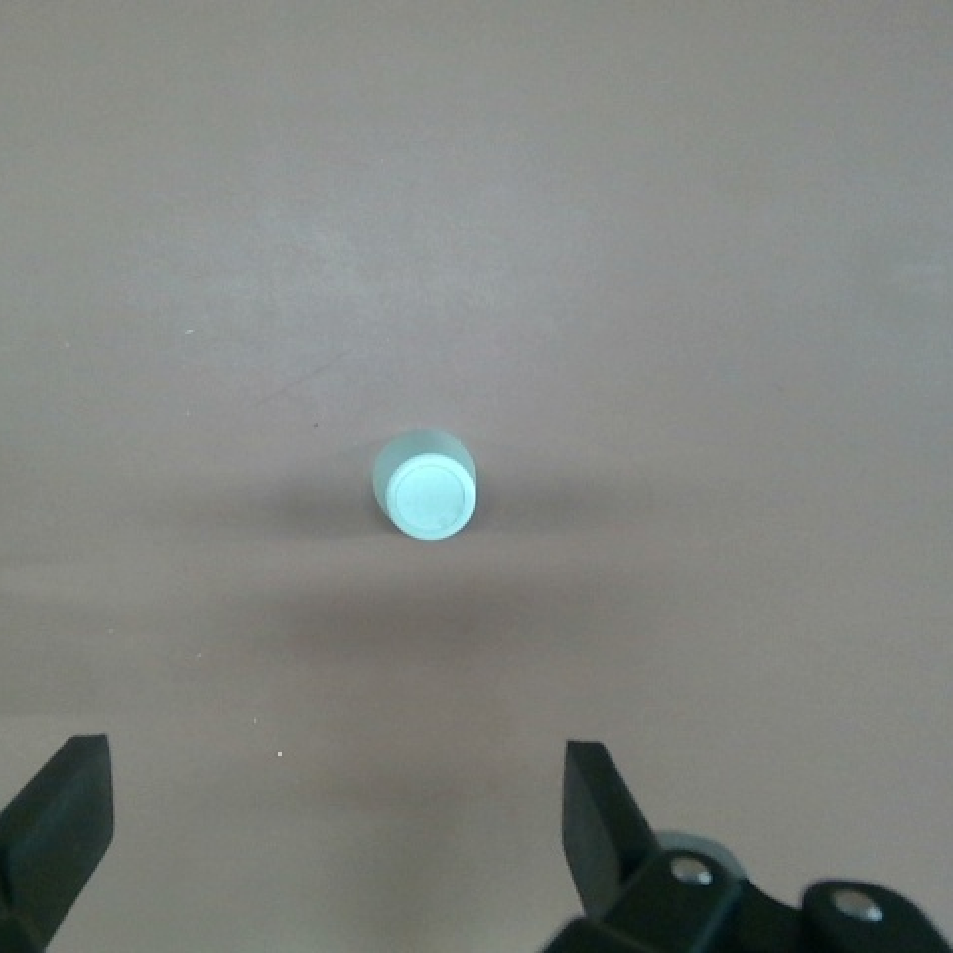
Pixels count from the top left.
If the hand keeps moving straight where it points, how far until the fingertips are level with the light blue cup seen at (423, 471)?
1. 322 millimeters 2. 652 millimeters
1
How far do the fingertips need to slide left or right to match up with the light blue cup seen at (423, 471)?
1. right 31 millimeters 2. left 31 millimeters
1
